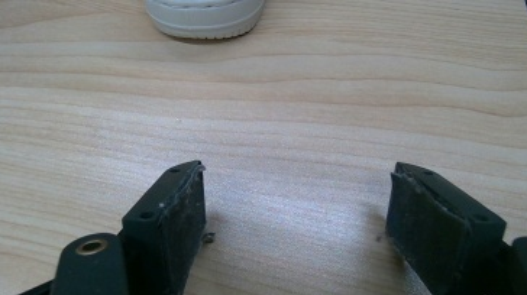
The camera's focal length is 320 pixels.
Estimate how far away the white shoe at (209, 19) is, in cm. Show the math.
Real size ≈ 5.0 cm
Edges: (151, 19), (258, 19)
Apparent size = 258 - 151 = 107 px
Depth = focal length · real size / apparent size = 320 · 5.0 / 107 = 15.0 cm
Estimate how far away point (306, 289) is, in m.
0.10
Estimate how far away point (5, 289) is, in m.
0.10
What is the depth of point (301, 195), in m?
0.11
